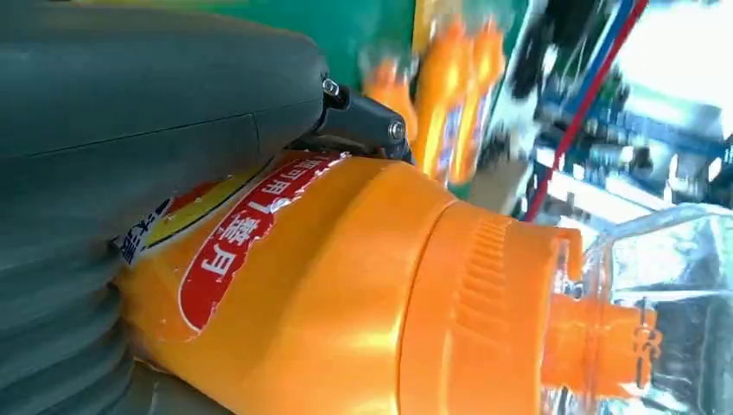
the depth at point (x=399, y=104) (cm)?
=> Roughly 39.9 cm.
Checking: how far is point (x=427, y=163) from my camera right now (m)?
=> I'd estimate 0.535 m.
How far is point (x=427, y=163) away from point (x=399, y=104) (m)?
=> About 0.153 m apart.
